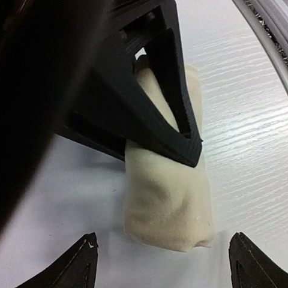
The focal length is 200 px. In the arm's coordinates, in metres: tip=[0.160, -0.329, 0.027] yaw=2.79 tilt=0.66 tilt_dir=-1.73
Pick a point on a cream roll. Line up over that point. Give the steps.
Cream roll: pixel (165, 204)
Going straight down, the gripper lands at: (162, 245)
Error right in the image ~ 0.004 m
Error up in the image ~ 0.024 m
Image right, in the arm's axes = (cos(yaw), sin(yaw)) = (cos(2.79), sin(2.79)) = (-0.939, 0.344)
Image up, in the arm's axes = (-sin(yaw), cos(yaw)) = (-0.344, -0.939)
Move = error right * image right + error up * image up = 0.004 * (-0.939, 0.344) + 0.024 * (-0.344, -0.939) = (-0.012, -0.021) m
Goal = tip + move = (0.160, -0.329) + (-0.012, -0.021) = (0.148, -0.350) m
Distance to move = sqrt((-0.012)**2 + (-0.021)**2) = 0.024 m
Already lined up (within 0.02 m)? 0.024 >= 0.02, so no
